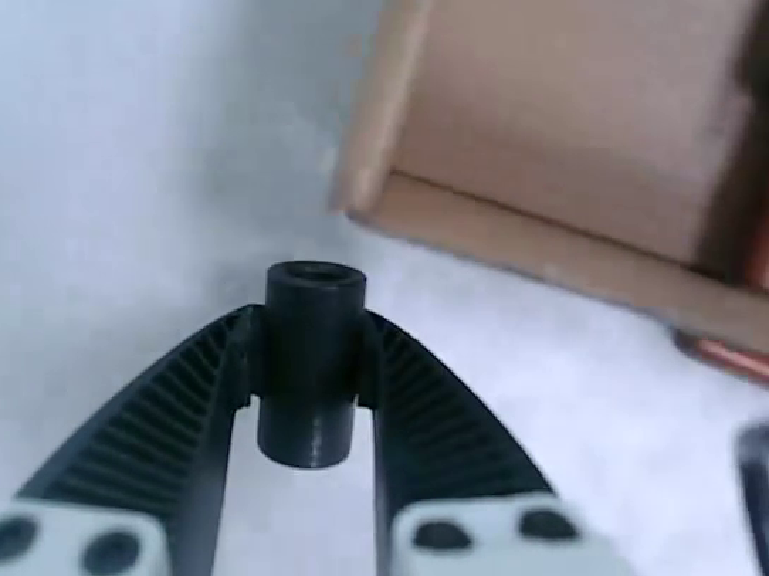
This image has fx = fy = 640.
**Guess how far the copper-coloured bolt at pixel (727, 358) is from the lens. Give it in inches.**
It's roughly 4.9 inches from the lens.

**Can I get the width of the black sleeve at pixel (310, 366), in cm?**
1.9 centimetres

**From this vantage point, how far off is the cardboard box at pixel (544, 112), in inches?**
It's roughly 4.9 inches from the lens.

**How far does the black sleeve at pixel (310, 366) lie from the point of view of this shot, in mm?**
It's about 120 millimetres away.

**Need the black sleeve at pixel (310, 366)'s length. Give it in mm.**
Estimated 41 millimetres.

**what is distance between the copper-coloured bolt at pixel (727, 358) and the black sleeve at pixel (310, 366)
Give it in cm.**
They're about 8.0 centimetres apart.

